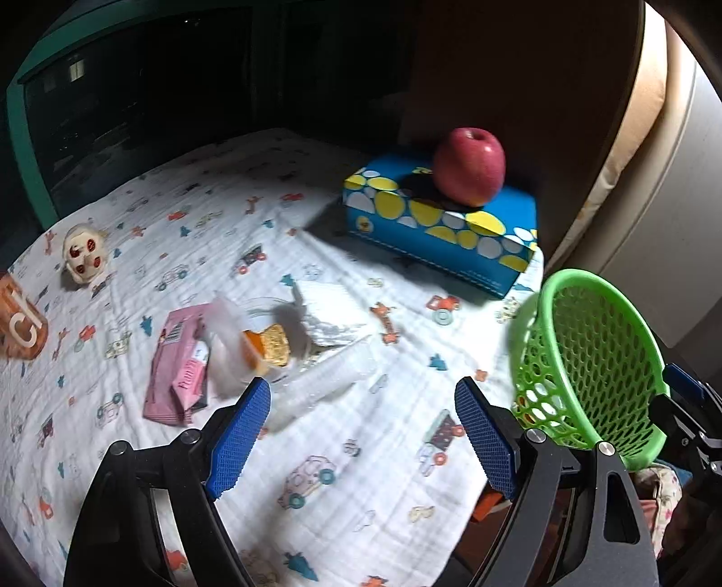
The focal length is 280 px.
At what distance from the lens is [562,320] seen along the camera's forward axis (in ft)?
1.124

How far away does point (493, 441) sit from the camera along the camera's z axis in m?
0.075

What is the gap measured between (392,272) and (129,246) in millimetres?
412

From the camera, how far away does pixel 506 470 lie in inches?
2.50

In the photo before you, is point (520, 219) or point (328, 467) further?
point (520, 219)

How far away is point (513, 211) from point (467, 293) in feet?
0.377

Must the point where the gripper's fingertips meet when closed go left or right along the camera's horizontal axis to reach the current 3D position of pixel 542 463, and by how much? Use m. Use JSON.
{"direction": "right", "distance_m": 0.051}

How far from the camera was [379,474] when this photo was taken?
187mm

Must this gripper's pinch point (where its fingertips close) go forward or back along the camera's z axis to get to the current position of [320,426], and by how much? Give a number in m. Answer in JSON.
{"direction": "forward", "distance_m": 0.081}

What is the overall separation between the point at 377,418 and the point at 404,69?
0.589 m

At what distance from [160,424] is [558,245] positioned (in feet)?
1.876

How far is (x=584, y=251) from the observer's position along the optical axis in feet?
2.029

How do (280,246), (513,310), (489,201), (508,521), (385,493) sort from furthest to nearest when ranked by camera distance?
(280,246) > (513,310) > (489,201) > (385,493) > (508,521)

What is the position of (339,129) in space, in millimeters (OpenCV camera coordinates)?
(-52, -432, 577)

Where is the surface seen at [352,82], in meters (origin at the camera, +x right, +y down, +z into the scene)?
(-0.017, -0.503, 0.472)

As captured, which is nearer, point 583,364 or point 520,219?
point 520,219

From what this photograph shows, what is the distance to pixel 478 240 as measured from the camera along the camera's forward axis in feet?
0.855

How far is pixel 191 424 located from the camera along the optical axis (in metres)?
0.195

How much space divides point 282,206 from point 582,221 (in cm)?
69.9

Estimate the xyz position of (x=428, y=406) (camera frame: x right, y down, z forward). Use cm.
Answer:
(5.8, 8.5, 22.4)

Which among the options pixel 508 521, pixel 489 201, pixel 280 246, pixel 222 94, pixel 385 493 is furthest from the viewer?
pixel 222 94

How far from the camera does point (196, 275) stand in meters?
0.298

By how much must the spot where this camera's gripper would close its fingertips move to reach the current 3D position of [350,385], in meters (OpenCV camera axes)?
(-0.008, 0.034, 0.106)

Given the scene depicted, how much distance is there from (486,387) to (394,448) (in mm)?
103

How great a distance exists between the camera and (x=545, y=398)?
0.221 metres

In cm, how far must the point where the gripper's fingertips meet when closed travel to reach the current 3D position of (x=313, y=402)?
11.1

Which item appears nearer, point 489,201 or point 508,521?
point 508,521
